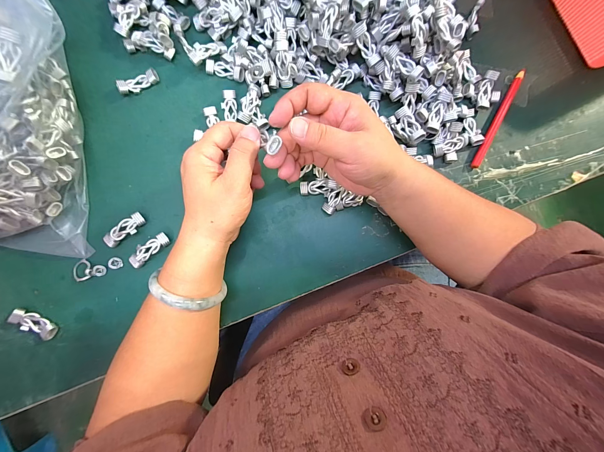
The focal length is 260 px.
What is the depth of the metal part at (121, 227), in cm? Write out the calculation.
Opposite edges: (104, 243), (143, 216)
Actual size across the line of sight ~ 5.1 cm
Apparent size = sqrt((143 - 104)**2 + (243 - 216)**2) = 47 px
Depth = focal length * actual size / apparent size = 260 * 5.1 / 47 = 28.2 cm
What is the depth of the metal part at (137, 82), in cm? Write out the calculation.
Opposite edges: (118, 90), (158, 76)
Actual size across the line of sight ~ 4.9 cm
Apparent size = sqrt((158 - 118)**2 + (90 - 76)**2) = 42 px
Depth = focal length * actual size / apparent size = 260 * 4.9 / 42 = 30.3 cm
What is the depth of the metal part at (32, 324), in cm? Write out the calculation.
Opposite edges: (11, 313), (56, 334)
Actual size across the line of sight ~ 5.2 cm
Apparent size = sqrt((56 - 11)**2 + (334 - 313)**2) = 50 px
Depth = focal length * actual size / apparent size = 260 * 5.2 / 50 = 27.0 cm
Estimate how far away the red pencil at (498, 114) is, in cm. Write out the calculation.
Opposite edges: (523, 69), (472, 169)
Actual size across the line of sight ~ 13.7 cm
Apparent size = sqrt((523 - 472)**2 + (169 - 69)**2) = 112 px
Depth = focal length * actual size / apparent size = 260 * 13.7 / 112 = 31.8 cm
